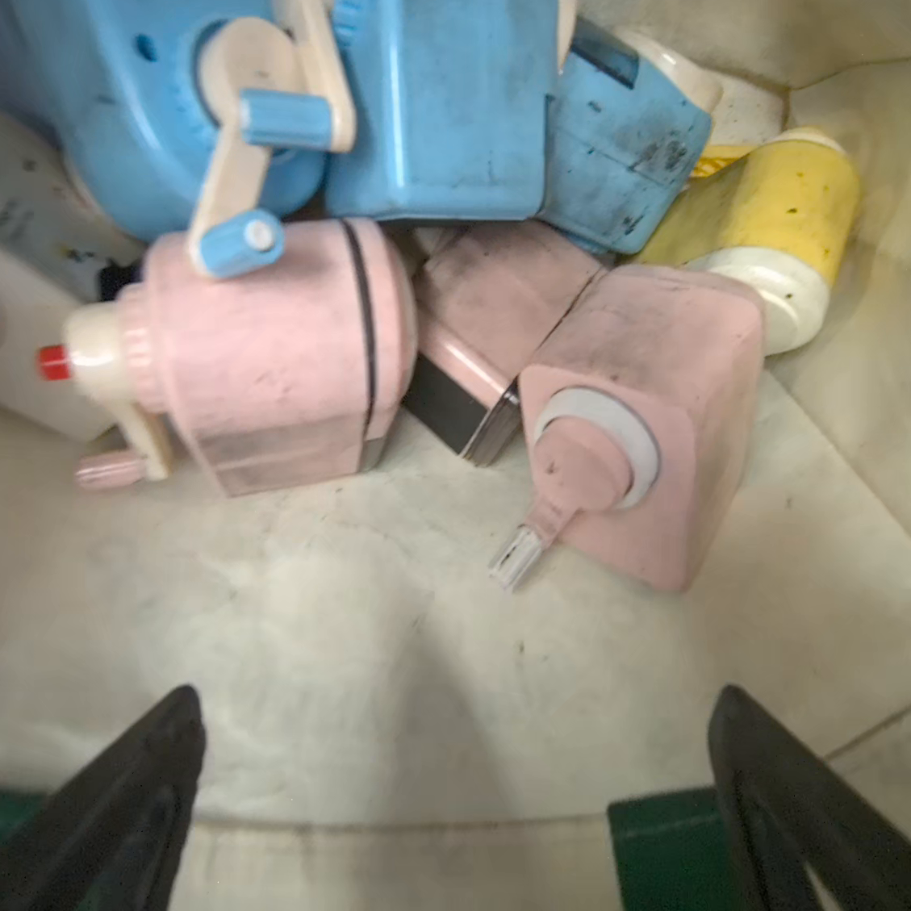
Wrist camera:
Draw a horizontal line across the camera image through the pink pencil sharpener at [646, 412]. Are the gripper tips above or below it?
below
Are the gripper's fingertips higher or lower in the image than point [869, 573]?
lower
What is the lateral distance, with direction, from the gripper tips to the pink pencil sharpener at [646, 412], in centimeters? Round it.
5 to the right
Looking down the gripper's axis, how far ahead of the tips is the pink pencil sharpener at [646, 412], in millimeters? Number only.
63
